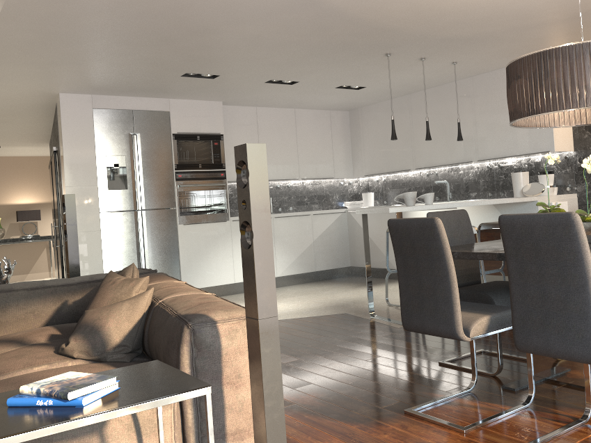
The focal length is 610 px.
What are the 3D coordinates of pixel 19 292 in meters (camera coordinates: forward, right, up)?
(4.11, -1.71, -0.44)

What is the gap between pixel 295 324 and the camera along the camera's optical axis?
5.65 meters

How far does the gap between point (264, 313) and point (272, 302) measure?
0.04 meters

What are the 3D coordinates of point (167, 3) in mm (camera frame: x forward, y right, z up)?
(4265, -863, 1485)

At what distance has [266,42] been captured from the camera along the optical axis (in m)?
5.30

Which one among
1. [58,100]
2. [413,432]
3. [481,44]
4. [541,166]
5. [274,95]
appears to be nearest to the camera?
[413,432]

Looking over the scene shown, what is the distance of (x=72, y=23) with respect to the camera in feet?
15.3

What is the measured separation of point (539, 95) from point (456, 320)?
3.74 ft

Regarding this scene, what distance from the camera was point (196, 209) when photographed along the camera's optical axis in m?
7.85

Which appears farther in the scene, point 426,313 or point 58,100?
point 58,100

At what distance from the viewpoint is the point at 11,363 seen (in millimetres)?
2985

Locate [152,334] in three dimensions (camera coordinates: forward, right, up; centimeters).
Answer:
(282, -62, -50)

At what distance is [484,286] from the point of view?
144 inches

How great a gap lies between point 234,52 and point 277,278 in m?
3.66

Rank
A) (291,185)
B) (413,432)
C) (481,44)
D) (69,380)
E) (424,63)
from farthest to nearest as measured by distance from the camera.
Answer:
(291,185) > (424,63) > (481,44) > (413,432) > (69,380)

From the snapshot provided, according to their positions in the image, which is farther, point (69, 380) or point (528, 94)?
point (528, 94)

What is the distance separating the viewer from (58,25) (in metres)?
4.67

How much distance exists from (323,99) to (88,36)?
12.4 feet

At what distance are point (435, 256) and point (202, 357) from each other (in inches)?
42.9

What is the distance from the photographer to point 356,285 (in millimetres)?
7965

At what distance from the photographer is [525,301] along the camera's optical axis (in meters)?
2.32

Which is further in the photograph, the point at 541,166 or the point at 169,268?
the point at 169,268

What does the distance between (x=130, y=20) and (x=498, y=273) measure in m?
4.46
